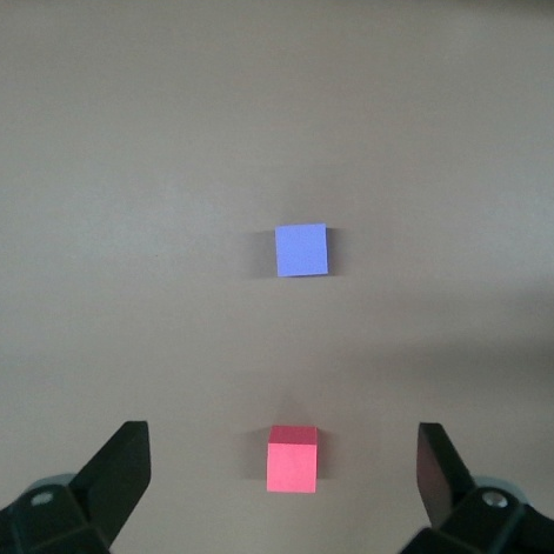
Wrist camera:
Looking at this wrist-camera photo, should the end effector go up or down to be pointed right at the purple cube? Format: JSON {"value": "up"}
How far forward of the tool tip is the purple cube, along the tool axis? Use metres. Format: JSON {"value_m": 0.391}
